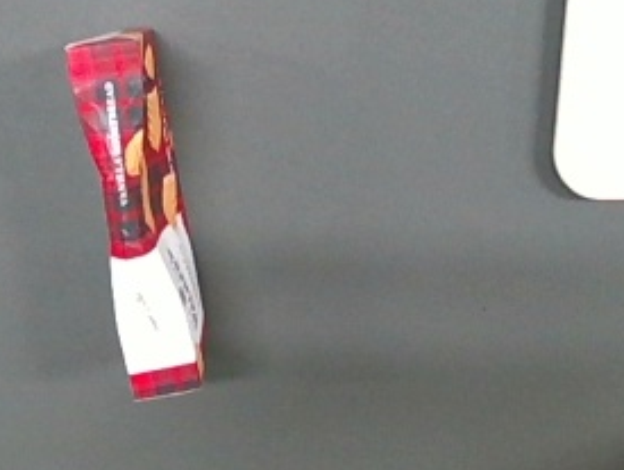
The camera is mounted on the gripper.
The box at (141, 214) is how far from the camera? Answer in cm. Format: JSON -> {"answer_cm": 48.3}
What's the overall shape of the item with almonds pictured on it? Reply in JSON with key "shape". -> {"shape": "long, narrow box, pinched in around the middle"}
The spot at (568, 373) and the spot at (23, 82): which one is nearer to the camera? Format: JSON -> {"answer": "spot at (23, 82)"}
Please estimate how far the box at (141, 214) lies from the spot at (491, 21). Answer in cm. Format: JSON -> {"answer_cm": 26.1}
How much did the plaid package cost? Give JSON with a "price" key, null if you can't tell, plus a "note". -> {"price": null, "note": "can't tell the price from the photo"}
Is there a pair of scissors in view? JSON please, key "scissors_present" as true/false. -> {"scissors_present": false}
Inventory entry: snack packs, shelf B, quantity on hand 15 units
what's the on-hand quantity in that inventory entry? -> 15 units
